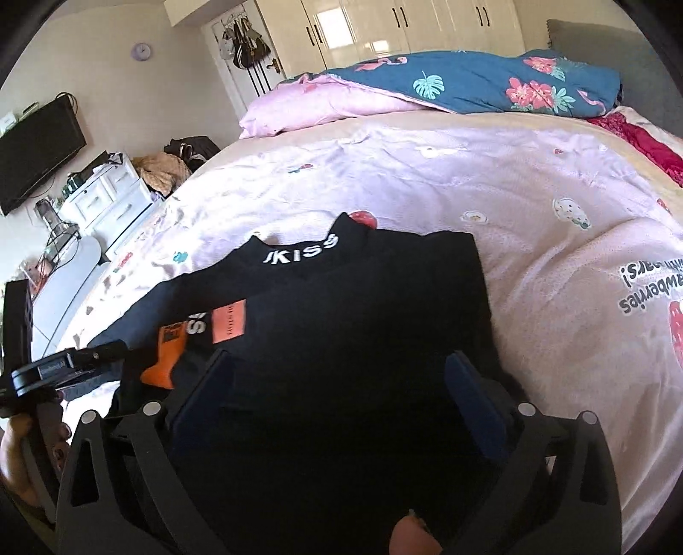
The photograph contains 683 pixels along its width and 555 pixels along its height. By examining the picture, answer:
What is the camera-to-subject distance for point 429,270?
223 mm

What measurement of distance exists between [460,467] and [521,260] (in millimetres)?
196

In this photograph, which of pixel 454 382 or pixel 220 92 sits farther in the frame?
pixel 220 92

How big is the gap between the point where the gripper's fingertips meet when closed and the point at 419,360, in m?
0.068

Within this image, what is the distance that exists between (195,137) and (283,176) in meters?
2.056

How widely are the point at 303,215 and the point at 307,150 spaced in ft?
0.985

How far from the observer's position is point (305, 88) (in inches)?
36.87

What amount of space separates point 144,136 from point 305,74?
61.95 inches

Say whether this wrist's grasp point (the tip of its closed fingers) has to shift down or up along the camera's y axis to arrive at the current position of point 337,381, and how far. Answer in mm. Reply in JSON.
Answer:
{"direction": "down", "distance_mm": 34}

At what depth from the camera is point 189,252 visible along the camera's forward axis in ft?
1.307

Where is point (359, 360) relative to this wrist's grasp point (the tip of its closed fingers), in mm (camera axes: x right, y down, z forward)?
(13, 21, 54)

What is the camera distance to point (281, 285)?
0.269 meters

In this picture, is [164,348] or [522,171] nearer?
[164,348]

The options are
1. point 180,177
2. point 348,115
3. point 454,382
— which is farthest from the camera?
point 180,177

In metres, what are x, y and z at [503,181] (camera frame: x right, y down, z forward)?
(0.239, -0.145, 0.308)

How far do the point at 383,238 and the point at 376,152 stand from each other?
0.298m

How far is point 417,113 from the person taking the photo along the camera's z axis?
751 millimetres

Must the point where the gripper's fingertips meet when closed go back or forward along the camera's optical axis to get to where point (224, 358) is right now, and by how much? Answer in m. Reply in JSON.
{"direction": "back", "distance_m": 0.028}

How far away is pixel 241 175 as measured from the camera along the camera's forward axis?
57.3 cm

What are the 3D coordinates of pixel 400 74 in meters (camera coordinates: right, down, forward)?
(0.225, -0.762, 0.724)

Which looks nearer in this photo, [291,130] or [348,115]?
[348,115]

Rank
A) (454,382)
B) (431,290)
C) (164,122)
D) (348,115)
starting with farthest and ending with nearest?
(164,122) → (348,115) → (431,290) → (454,382)

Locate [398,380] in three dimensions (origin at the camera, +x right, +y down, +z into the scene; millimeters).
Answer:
(40, 66, 163)

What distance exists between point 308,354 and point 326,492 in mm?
106

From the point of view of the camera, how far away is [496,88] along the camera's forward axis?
0.570 m

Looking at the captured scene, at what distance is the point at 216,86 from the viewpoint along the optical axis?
2.284 metres

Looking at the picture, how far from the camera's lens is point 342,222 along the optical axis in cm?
30.4
